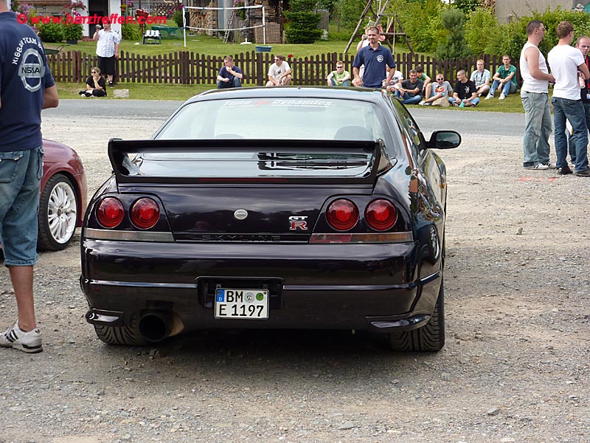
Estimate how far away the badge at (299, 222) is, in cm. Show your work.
Edges: (289, 223), (307, 223)
Real span ≈ 8.1 cm
Apparent span = 307 - 289 = 18 px
Focal length ≈ 1230 px
Depth = focal length · real span / apparent span = 1230 · 8.1 / 18 = 553.5 cm
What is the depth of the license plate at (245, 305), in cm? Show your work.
Edges: (214, 302), (269, 304)
Real span ≈ 24.1 cm
Apparent span = √((269 - 214)² + (304 - 302)²) = 55 px
Depth = focal length · real span / apparent span = 1230 · 24.1 / 55 = 539.0 cm
